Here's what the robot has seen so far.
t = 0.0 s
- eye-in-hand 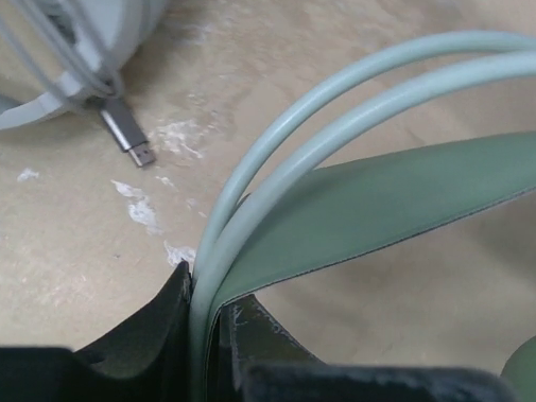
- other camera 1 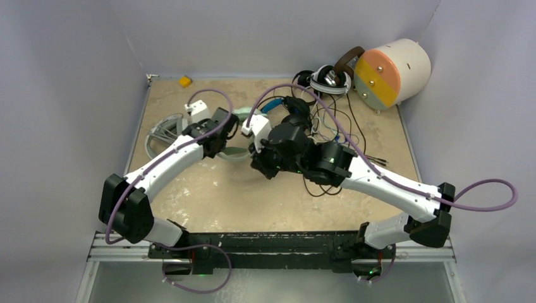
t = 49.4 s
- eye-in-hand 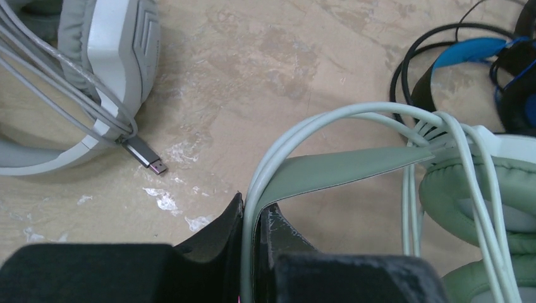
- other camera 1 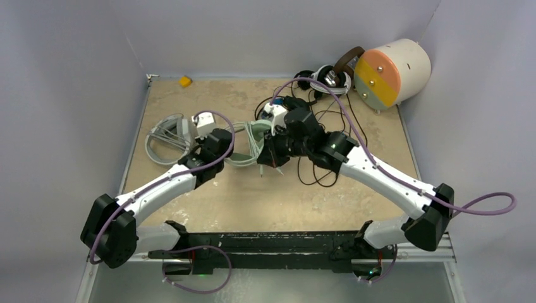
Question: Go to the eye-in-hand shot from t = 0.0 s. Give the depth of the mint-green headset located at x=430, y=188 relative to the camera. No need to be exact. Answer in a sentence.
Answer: Seen from the camera, the mint-green headset located at x=430, y=188 lies at a depth of 114 mm.

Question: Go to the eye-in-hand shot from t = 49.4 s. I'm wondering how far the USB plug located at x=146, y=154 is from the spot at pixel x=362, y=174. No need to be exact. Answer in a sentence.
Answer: The straight-line distance between the spot at pixel x=362, y=174 and the USB plug located at x=146, y=154 is 209 mm.

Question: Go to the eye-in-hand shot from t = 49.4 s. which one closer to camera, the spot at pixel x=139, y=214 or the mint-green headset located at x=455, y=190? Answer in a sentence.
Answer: From the camera's viewpoint, the closer of the spot at pixel x=139, y=214 and the mint-green headset located at x=455, y=190 is the mint-green headset located at x=455, y=190.

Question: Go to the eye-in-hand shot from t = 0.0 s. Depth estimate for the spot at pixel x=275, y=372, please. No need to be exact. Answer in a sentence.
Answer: By my estimate, the spot at pixel x=275, y=372 is 35 mm from the camera.

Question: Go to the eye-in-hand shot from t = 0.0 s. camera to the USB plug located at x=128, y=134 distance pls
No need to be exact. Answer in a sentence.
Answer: The camera sees the USB plug located at x=128, y=134 at a depth of 262 mm.

